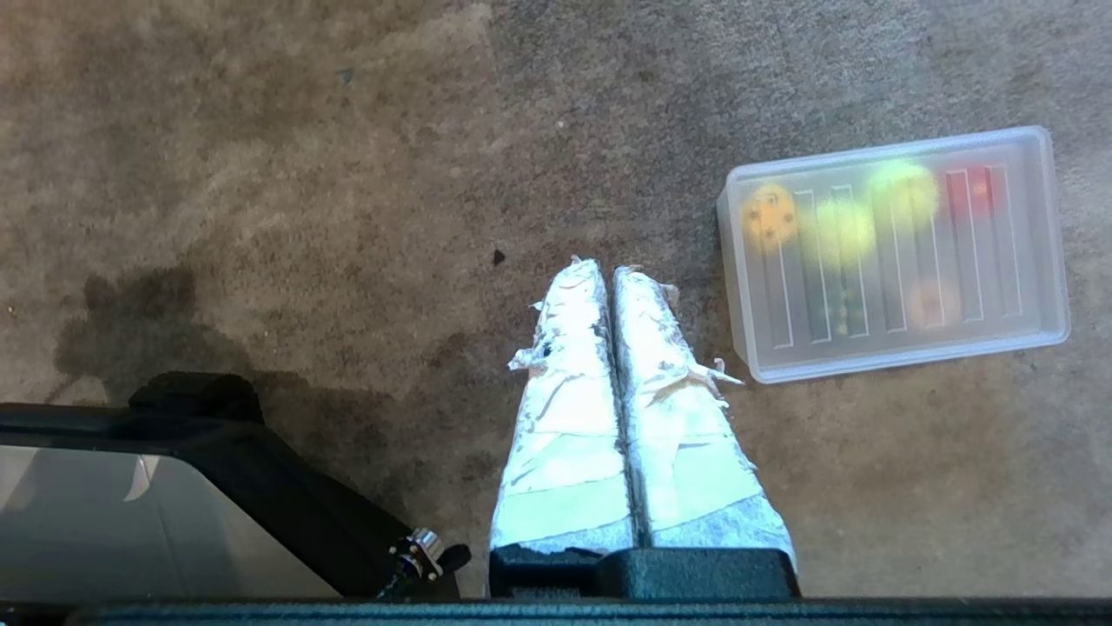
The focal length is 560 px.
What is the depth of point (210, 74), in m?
0.547
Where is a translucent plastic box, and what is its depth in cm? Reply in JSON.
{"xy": [893, 240], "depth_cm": 49.0}
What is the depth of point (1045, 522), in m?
0.561
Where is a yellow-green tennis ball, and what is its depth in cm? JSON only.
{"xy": [901, 183], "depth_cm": 48.6}
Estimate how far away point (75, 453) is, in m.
0.313
